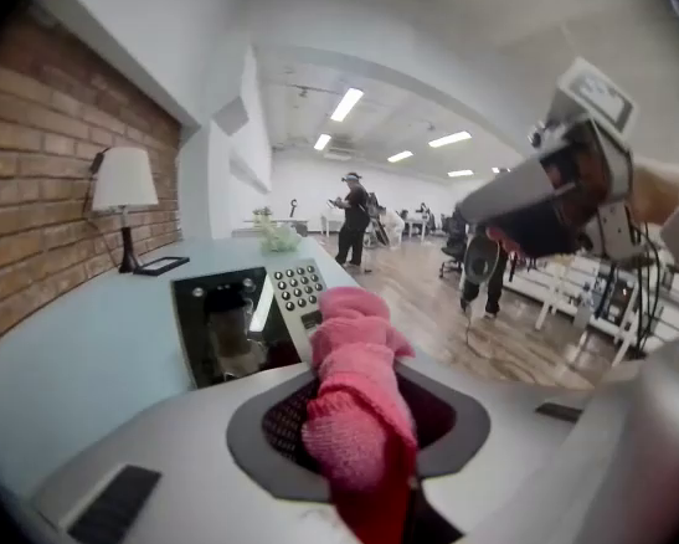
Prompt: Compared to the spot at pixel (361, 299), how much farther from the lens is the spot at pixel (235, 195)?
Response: The depth of the spot at pixel (235, 195) exceeds that of the spot at pixel (361, 299) by 2.01 m.

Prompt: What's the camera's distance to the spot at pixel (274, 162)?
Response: The camera is separated from the spot at pixel (274, 162) by 4.69 m.

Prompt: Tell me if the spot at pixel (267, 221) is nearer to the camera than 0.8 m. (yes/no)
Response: no

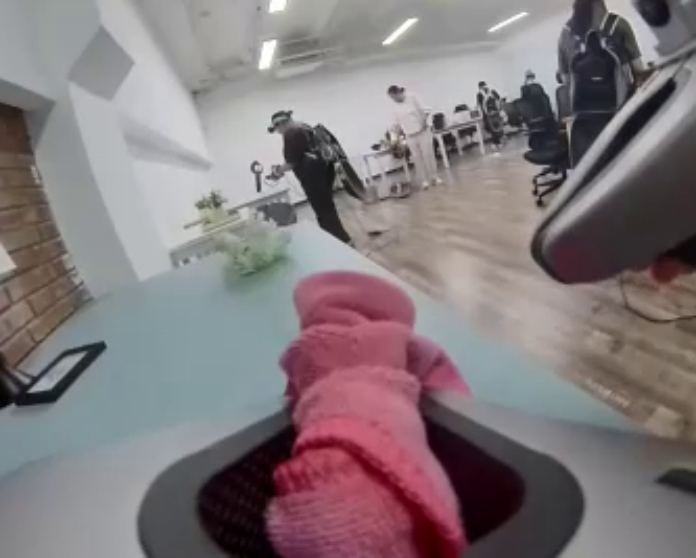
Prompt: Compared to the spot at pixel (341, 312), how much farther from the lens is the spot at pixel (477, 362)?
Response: The depth of the spot at pixel (477, 362) exceeds that of the spot at pixel (341, 312) by 0.14 m.

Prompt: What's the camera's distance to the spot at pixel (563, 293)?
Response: The camera is separated from the spot at pixel (563, 293) by 1.44 m.

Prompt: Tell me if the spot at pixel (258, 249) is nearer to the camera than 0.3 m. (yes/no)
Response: no

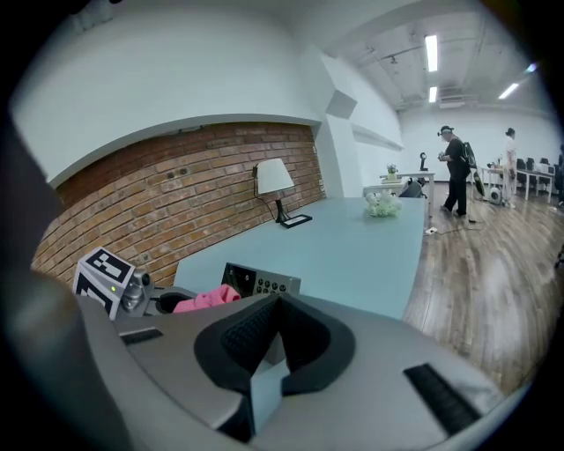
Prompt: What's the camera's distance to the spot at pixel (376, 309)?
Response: The camera is separated from the spot at pixel (376, 309) by 0.17 m.

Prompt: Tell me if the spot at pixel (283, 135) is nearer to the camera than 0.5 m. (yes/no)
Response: no

